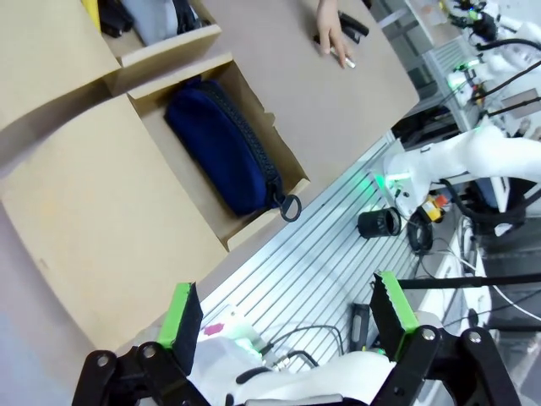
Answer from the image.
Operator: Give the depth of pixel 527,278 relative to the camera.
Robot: Roughly 16.3 in from the viewpoint.
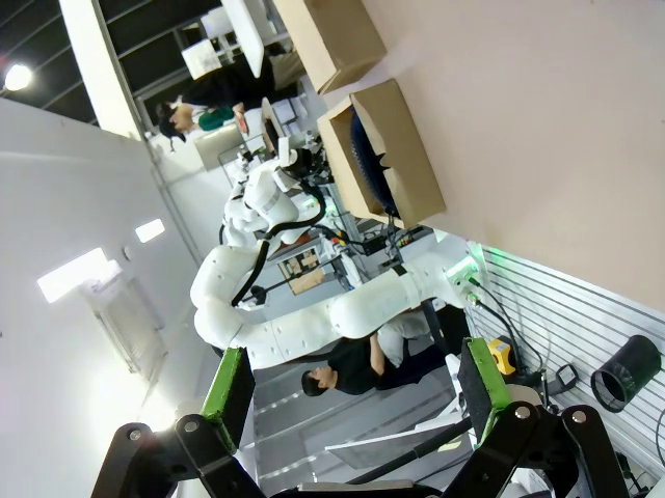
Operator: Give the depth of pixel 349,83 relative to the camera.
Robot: Roughly 28.5 in from the viewpoint.
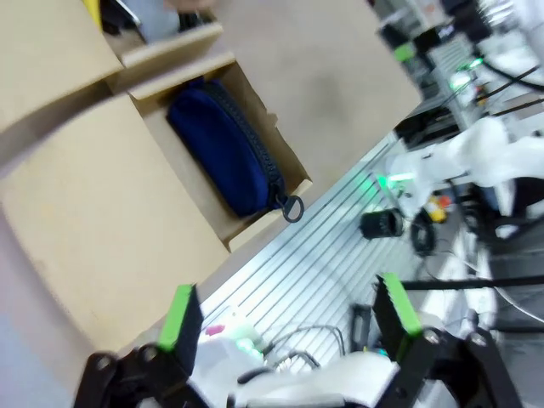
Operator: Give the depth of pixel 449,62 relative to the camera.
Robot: Roughly 67.5 in from the viewpoint.
